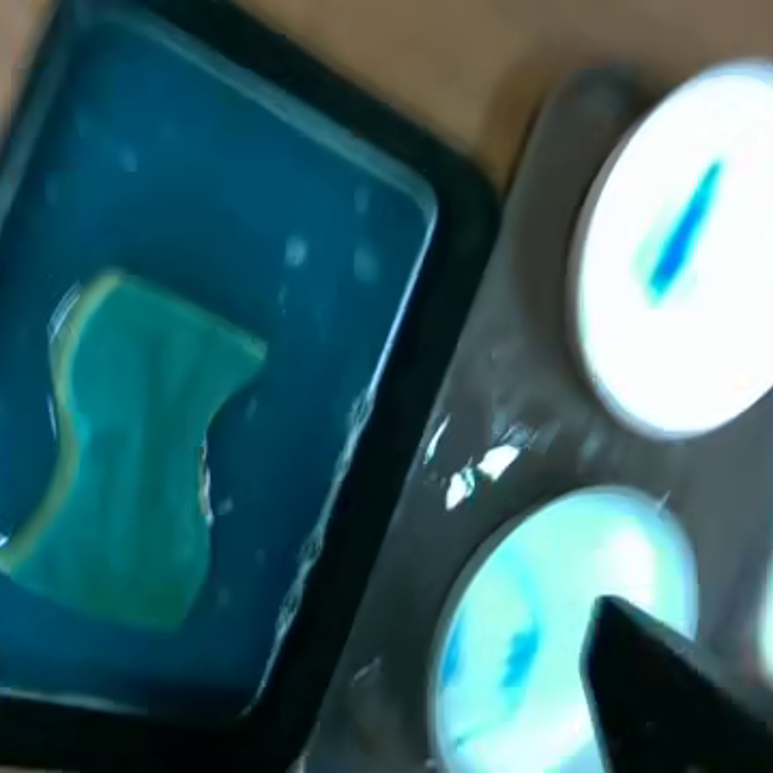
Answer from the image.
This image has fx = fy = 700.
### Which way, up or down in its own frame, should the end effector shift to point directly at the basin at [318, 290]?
Down.

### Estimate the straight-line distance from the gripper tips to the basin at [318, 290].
21.8 cm.

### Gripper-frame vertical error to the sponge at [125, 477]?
Down by 6.8 cm.

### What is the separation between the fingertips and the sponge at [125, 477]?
16.7 cm.

